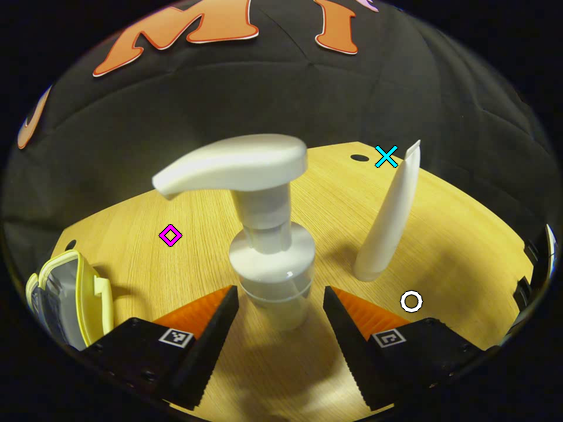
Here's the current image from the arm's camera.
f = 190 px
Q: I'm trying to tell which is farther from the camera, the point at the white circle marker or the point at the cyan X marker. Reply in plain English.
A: Between the point at the white circle marker and the point at the cyan X marker, the more distant from the lens is the point at the cyan X marker.
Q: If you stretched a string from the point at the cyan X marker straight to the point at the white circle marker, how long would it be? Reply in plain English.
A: The Euclidean distance from the point at the cyan X marker to the point at the white circle marker measures 49cm.
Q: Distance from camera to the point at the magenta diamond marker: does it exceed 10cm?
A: Yes
